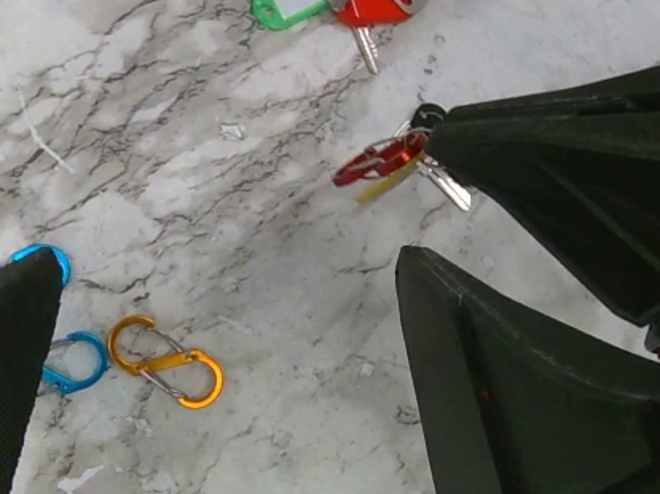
Looking at a see-through print of this image from behind, is the orange S-clip at column 177, row 357 to the left or right of the green tag at column 282, row 3? -> right
With image x growing to the right, if the target is the green tag at column 282, row 3 and the gripper is at the orange S-clip at column 177, row 357, is the error (target x minus gripper x) negative or positive? -> positive
